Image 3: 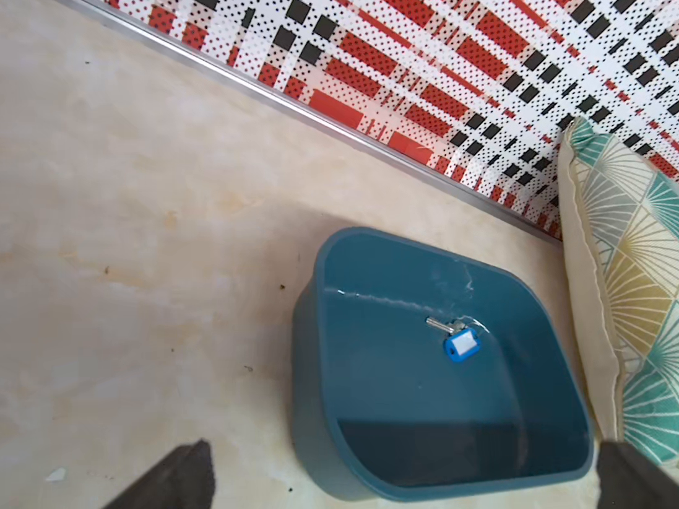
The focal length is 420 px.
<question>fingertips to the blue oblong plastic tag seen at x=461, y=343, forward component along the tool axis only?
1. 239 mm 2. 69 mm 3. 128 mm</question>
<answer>1</answer>
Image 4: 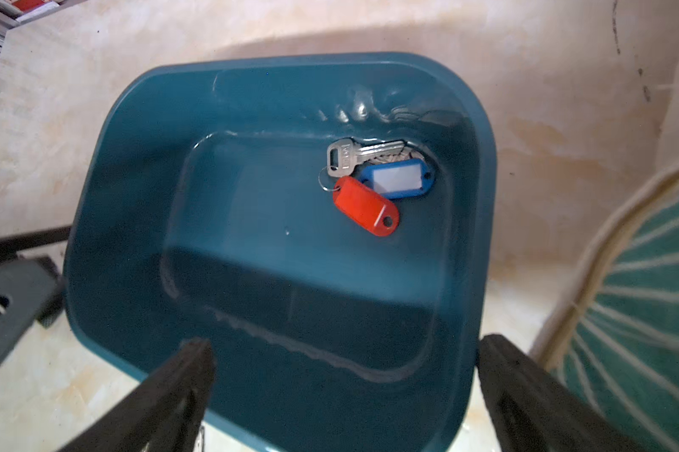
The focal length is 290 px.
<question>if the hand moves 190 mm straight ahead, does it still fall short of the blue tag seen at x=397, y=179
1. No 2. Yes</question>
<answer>1</answer>
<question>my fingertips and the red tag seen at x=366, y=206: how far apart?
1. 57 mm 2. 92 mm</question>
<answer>2</answer>
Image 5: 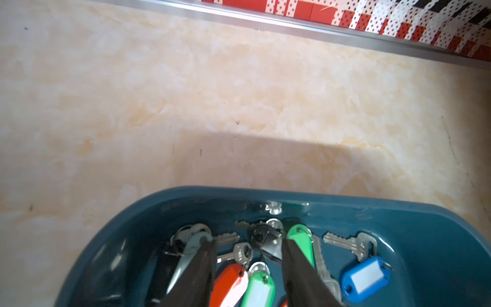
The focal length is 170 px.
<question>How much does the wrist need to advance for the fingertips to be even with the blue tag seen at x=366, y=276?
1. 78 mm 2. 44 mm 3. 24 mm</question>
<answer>3</answer>
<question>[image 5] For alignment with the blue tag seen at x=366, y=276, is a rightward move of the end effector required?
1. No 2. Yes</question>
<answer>2</answer>
